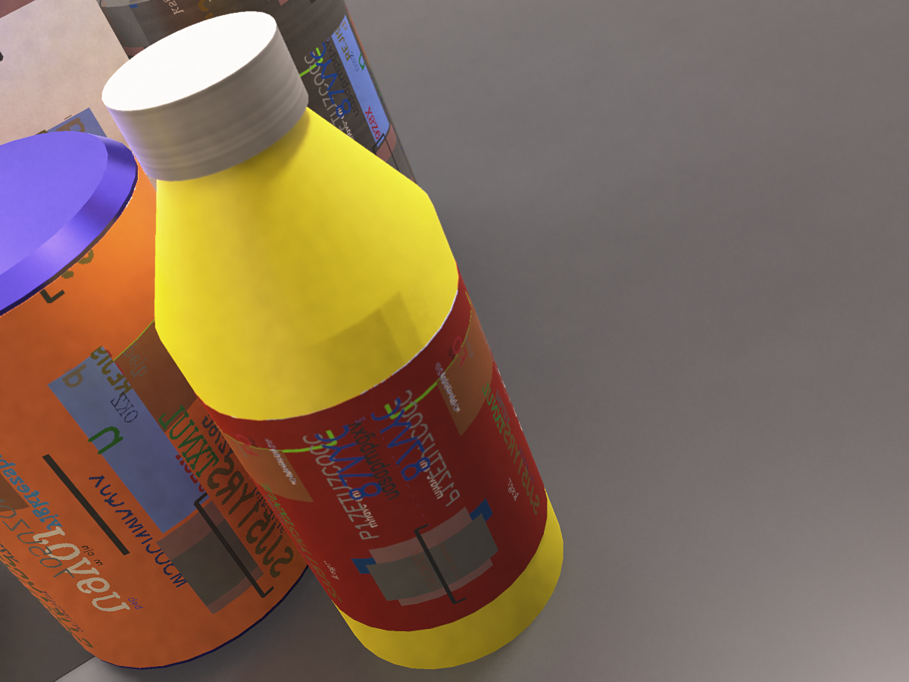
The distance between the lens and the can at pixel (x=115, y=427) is 205 mm.
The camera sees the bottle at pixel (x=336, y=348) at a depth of 170 mm.
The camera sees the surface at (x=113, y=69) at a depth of 269 mm.
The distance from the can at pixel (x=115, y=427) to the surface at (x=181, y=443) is 16 mm.
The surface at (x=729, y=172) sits 331 mm from the camera.
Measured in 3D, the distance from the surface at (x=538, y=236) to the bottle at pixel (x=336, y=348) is 177 mm.
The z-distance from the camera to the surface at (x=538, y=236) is 337 mm.
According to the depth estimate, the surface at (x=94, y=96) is 269 mm from the camera.
